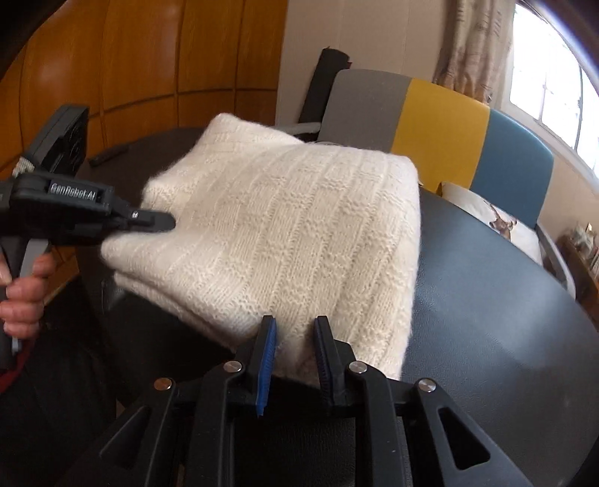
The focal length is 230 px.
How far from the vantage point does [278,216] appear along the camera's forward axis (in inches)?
5.07

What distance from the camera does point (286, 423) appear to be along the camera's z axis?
112mm

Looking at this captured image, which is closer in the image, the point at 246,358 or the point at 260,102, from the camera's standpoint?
the point at 246,358

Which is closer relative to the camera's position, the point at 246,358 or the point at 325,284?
the point at 246,358

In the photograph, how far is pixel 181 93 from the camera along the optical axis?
31.49 inches

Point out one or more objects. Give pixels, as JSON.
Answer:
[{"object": "dark worktop", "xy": [505, 300]}]

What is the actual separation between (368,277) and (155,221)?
157mm

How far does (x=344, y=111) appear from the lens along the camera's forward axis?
35.50 inches

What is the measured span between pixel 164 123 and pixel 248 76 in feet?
1.994

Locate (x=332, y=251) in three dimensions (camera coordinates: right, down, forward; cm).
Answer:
(1.9, -0.5, 11.6)

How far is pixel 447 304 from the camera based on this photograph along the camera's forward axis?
18.5cm

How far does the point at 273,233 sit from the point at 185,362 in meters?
0.105

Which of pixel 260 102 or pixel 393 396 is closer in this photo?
pixel 393 396

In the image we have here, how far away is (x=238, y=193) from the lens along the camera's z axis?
14.5 centimetres

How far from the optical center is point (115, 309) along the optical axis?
152mm

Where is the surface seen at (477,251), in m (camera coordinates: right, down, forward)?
(0.268, -0.013, 0.259)

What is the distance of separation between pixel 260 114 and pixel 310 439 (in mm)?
1628

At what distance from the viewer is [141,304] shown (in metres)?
0.163
